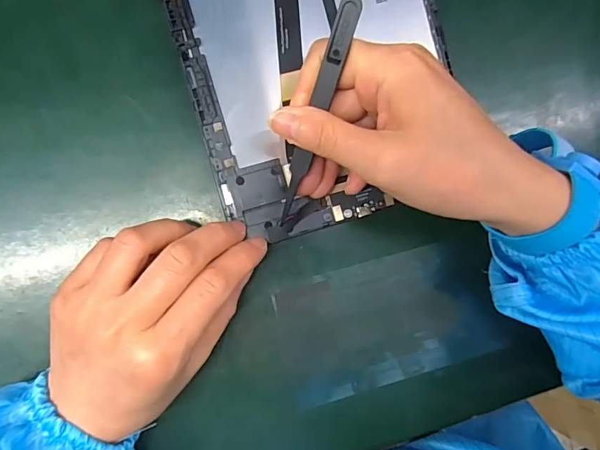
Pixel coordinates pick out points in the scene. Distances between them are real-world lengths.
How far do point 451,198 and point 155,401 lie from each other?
172 mm

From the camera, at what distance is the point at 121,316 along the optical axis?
0.631 ft

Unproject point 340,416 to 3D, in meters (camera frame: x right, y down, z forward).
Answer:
(0.027, 0.128, 0.283)

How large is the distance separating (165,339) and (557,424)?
0.66 metres

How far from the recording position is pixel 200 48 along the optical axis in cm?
23.8

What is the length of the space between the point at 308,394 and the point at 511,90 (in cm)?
24.7

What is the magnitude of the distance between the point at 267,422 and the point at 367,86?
0.700 feet

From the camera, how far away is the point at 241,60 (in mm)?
243

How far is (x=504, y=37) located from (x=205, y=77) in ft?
0.67

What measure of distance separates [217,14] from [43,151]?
13.0 cm

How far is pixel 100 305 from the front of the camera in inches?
7.64

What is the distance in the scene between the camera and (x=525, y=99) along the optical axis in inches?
11.51

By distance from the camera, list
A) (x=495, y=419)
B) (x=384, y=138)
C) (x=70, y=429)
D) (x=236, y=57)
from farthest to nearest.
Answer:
(x=495, y=419) > (x=236, y=57) > (x=70, y=429) > (x=384, y=138)

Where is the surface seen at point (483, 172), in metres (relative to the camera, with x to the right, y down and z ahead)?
(0.080, -0.023, 0.186)

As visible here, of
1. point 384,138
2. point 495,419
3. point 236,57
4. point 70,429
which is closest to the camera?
point 384,138

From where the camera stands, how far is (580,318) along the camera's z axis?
209 mm

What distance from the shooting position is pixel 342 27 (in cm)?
18.8

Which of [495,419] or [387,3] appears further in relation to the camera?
[495,419]

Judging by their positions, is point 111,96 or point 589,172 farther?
point 111,96

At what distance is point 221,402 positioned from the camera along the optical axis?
0.27 m

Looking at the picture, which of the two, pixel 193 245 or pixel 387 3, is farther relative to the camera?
pixel 387 3

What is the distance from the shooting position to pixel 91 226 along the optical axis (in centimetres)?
25.7

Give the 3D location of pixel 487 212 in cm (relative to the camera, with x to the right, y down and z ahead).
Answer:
(8.5, -0.6, 19.4)
